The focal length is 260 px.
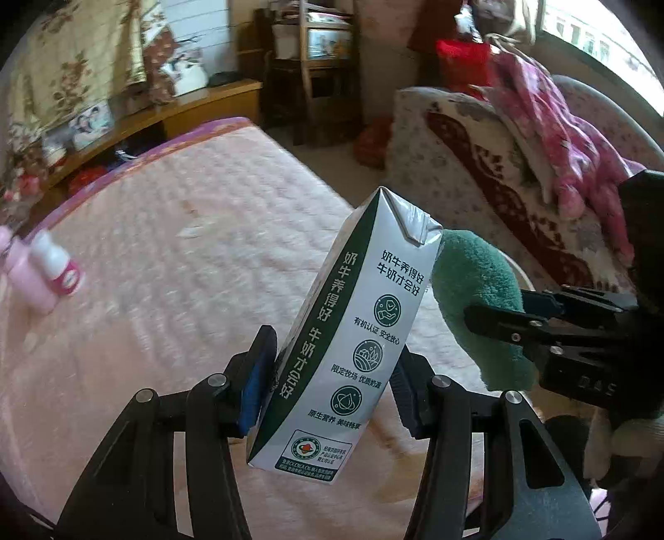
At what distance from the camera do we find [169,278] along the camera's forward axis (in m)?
0.266

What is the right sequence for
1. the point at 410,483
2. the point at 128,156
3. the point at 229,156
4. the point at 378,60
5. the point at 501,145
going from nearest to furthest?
the point at 410,483
the point at 229,156
the point at 501,145
the point at 128,156
the point at 378,60

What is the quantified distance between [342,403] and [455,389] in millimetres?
38

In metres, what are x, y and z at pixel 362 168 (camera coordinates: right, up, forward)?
(0.171, 0.521, 1.211)

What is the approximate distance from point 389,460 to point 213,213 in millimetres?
365

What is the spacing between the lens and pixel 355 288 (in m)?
0.085

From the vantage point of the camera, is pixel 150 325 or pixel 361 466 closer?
pixel 361 466

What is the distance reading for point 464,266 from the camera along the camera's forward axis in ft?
0.454

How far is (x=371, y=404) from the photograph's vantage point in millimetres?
82

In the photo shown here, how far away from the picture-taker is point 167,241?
0.990 feet

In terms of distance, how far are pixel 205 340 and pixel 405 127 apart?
88.4cm

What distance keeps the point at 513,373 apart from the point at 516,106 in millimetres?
708

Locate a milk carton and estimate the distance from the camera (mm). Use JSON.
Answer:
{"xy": [353, 341], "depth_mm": 83}

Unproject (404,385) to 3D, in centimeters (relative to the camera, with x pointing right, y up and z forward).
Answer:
(2.6, -3.9, 7.9)

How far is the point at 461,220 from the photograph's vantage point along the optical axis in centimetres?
74.3

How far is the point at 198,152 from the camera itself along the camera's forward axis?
0.456m

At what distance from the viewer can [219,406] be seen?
65 millimetres

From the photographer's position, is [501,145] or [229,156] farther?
[501,145]
